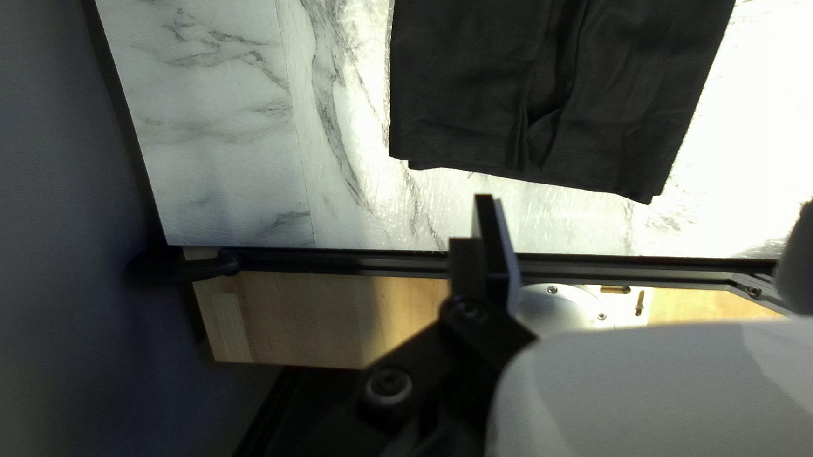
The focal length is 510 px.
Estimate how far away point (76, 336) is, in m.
0.45
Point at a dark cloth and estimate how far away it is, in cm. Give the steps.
Location: (554, 45)
Edge pixels: (390, 76), (705, 78)
Size in the image = sqrt((705 - 390)^2 + (78 - 76)^2) = 315 px
Physical size: about 23.7 cm
Depth = focal length * physical size / size in the image = 510 * 23.7 / 315 = 38.4 cm
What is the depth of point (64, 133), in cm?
43.2
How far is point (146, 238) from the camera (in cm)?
52.9
